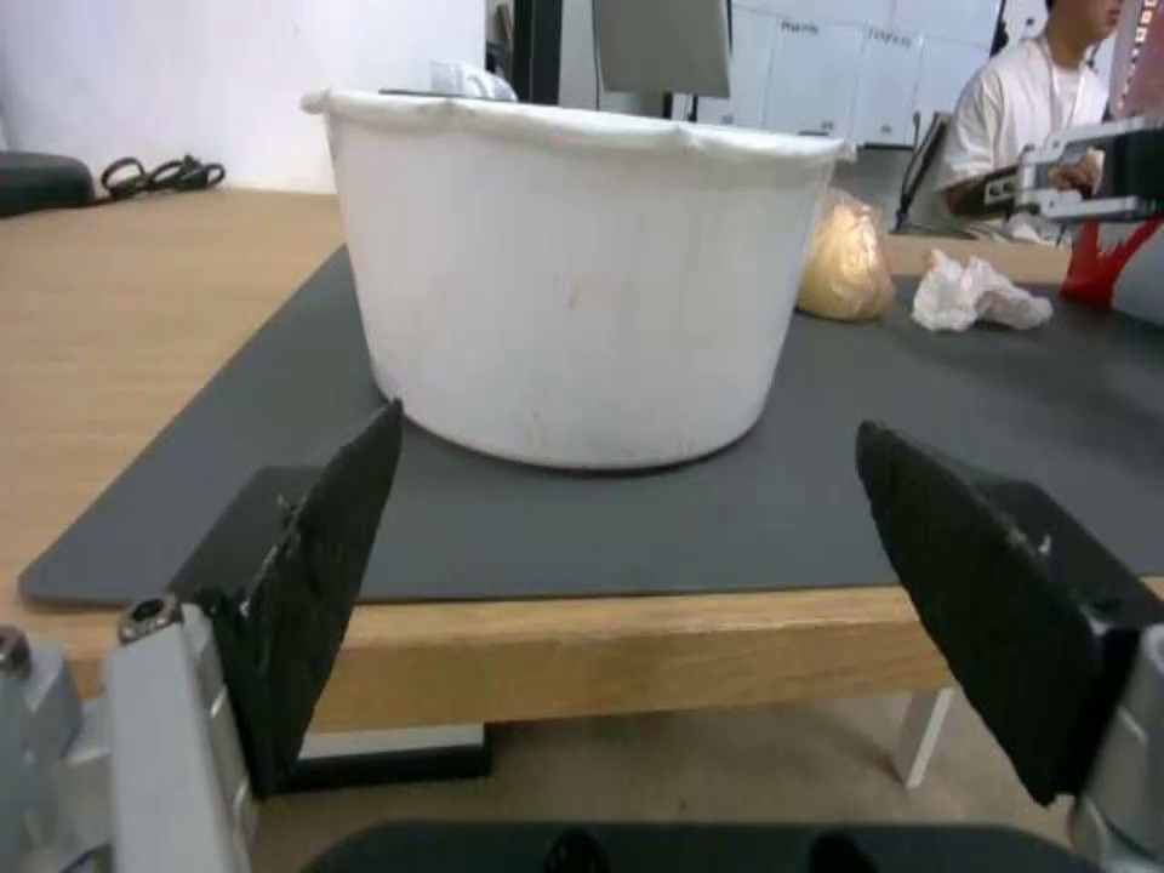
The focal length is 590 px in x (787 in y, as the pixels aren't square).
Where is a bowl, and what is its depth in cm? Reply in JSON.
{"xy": [571, 267], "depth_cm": 19.0}
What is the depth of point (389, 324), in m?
0.225
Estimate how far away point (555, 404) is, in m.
0.213
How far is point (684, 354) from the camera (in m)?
0.213
